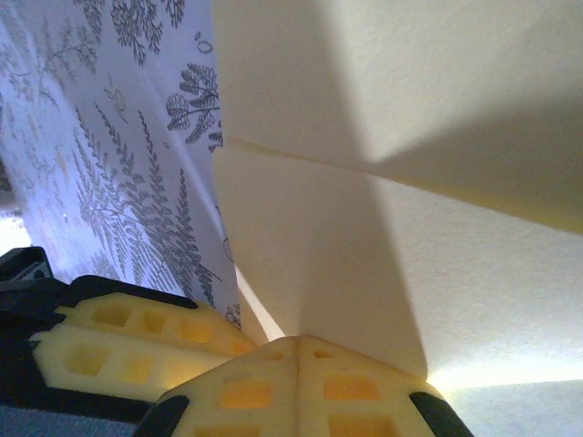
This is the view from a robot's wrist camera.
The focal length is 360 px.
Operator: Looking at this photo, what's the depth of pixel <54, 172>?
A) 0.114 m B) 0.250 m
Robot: B
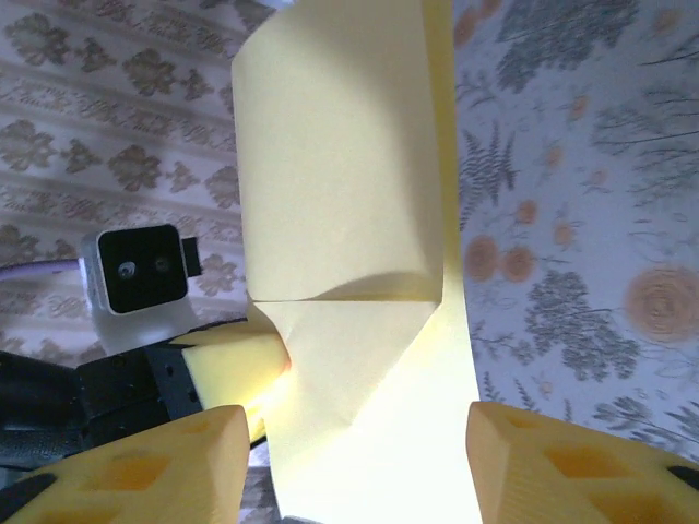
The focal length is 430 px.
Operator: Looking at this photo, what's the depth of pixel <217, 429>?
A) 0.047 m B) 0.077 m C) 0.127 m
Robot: B
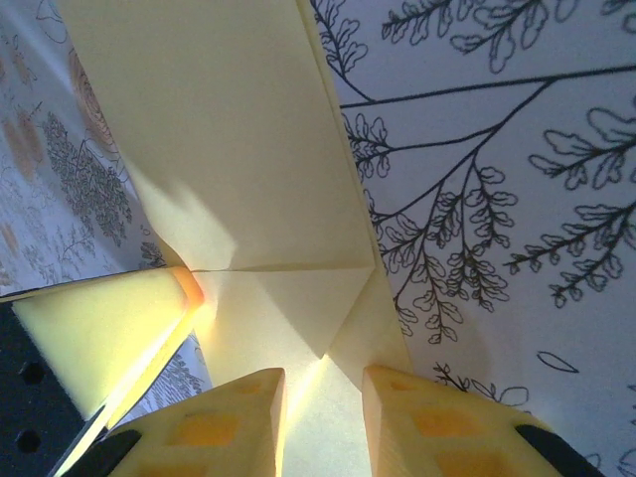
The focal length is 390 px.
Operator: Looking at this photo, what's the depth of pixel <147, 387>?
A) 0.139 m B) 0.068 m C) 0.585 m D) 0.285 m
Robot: A
